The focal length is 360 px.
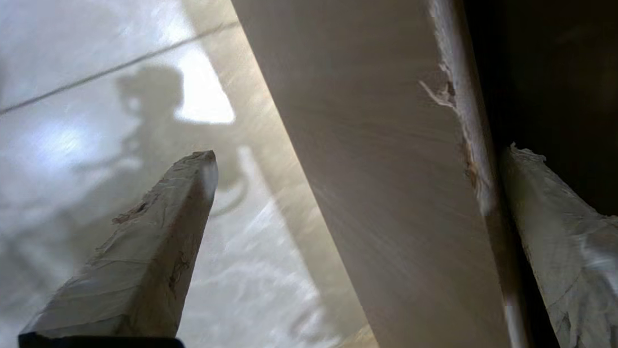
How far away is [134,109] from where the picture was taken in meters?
0.467

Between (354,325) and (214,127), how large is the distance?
40.0 cm

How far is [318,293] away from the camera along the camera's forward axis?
1.921 ft

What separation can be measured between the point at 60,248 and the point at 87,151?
0.458 feet

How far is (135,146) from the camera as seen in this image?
47.8 centimetres

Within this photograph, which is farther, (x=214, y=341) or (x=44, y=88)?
(x=214, y=341)

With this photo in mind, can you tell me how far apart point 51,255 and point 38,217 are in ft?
0.183

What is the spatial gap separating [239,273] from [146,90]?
0.284 metres

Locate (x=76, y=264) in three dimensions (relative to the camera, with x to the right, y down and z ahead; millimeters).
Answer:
(-316, 123, 503)

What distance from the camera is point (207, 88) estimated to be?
0.478m

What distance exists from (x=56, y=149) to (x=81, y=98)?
0.071 meters

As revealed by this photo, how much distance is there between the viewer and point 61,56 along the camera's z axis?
43.8 centimetres

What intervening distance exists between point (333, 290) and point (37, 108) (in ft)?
1.553

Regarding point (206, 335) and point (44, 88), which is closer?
point (44, 88)

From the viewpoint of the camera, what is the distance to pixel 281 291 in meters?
0.571

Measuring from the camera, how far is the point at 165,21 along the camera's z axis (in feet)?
1.476

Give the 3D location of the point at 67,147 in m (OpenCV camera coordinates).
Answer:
(-0.299, -0.032, 0.463)

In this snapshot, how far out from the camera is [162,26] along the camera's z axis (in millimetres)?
451

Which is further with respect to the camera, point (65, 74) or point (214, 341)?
point (214, 341)

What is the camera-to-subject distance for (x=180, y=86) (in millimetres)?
471

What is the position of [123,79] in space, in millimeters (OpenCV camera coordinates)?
(-225, -114, 456)
